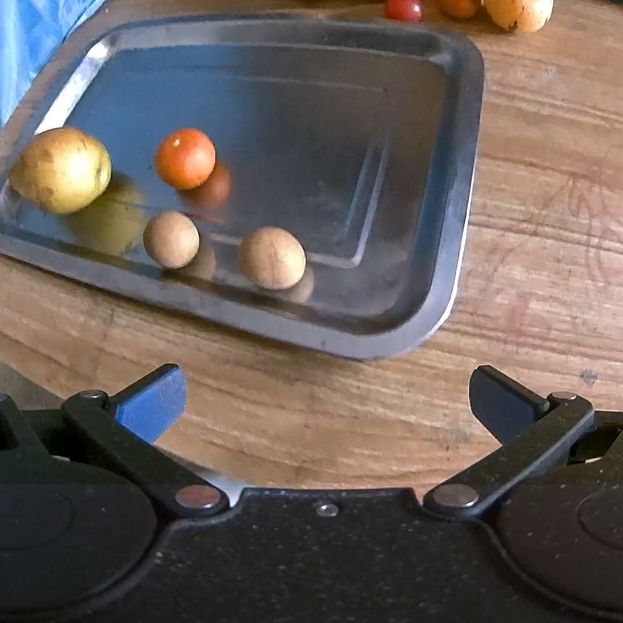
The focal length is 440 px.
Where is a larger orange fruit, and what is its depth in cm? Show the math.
Location: (183, 162)
Edges: (166, 183), (205, 134)
Size in the image = √((205 − 166)² + (183 − 134)²) = 63 px
Real size ≈ 3.2 cm
Depth = focal length × real size / size in the image = 440 × 3.2 / 63 = 22.3 cm
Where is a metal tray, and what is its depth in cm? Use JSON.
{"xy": [343, 131], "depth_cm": 23.4}
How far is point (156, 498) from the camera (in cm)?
5.4
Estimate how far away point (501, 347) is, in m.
0.179
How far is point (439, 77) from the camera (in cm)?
23.8
